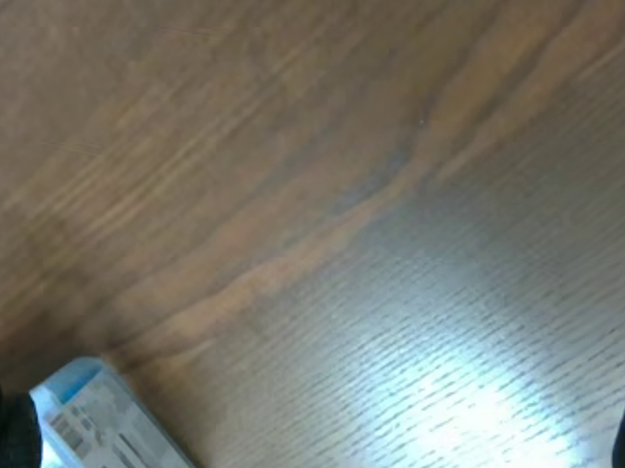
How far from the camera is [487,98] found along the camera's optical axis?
256 mm

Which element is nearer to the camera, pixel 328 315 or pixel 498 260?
pixel 498 260

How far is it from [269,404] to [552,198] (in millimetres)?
177

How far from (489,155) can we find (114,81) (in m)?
0.181

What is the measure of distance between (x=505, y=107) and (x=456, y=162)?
1.26 inches

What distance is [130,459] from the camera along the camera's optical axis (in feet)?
0.952

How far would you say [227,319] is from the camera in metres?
0.305

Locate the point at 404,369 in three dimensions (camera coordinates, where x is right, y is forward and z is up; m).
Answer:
(0.047, 0.295, -0.069)

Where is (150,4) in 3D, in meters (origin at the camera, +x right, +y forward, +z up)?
(-0.075, 0.273, 0.107)

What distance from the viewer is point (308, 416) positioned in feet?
1.019

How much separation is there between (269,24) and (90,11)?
0.286ft

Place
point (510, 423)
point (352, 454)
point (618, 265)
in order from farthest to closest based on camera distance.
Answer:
point (352, 454)
point (510, 423)
point (618, 265)

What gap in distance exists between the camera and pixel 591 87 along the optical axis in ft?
0.813

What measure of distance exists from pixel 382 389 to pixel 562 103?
16.2 cm

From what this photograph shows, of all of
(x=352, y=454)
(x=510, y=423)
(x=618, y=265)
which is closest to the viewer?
(x=618, y=265)

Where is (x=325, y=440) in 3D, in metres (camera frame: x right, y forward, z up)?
(0.007, 0.312, -0.110)

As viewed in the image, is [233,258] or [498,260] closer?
[498,260]

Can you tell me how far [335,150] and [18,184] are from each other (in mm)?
168

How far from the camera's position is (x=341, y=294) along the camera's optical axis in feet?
0.954

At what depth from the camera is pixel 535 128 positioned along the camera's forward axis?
25.6cm

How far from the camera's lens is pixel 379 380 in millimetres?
298

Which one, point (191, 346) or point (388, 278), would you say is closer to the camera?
point (388, 278)

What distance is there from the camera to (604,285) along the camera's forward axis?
10.50 inches
